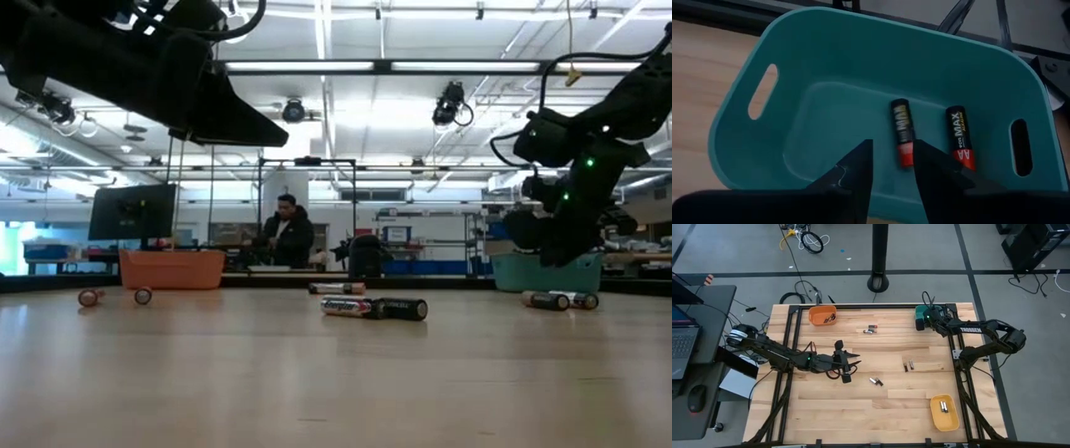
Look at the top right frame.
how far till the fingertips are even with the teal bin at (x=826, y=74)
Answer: Estimated 0.066 meters.
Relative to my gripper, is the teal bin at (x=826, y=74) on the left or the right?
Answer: Left, as far as I can tell.
